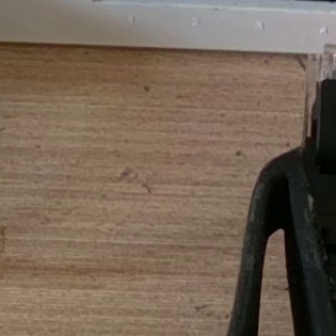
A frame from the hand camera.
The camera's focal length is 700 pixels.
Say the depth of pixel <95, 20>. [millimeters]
175 mm.
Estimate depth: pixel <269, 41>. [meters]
0.171 m.
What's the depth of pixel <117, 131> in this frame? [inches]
6.6 in.
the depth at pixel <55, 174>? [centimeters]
16.5 cm.
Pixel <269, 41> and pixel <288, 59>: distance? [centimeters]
0.8 cm.
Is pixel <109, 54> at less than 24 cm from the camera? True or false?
True.
